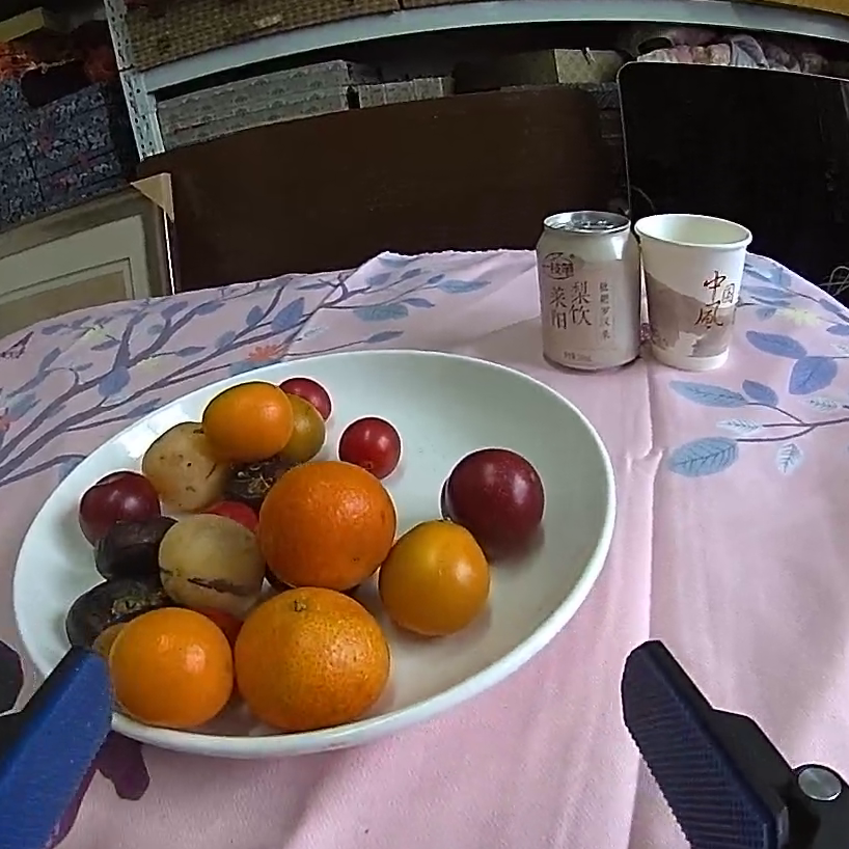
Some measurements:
1. Sweeping upward from the bottom border of the picture, would the paper cup be reached before the smaller orange at pixel (247, 421)?
no
2. If this photo were rotated 180 degrees, which would then sit nearer the bottom edge, the paper cup or the smaller orange at pixel (247, 421)?
the paper cup
3. If a pointer landed on the paper cup when it was meant for the smaller orange at pixel (247, 421), which direction would correct it, left or right?
left
4. In a pixel editor, which arrow, right or left, would you hold to drag a marker placed on the smaller orange at pixel (247, 421) over to the paper cup?
right
